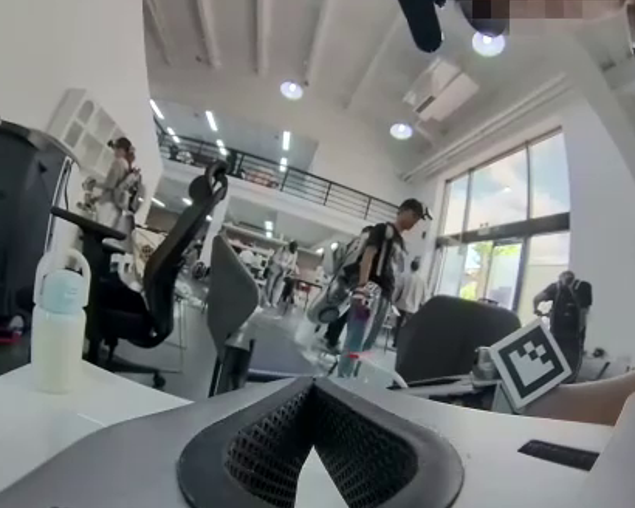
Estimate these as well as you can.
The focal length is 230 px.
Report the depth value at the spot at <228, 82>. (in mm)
5341 mm
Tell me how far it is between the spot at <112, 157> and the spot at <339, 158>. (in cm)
513.0 cm
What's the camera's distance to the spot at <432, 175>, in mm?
5991 mm
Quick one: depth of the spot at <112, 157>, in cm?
220.8 cm
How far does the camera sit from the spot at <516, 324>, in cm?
55.7 cm
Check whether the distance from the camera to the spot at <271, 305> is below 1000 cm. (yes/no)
yes
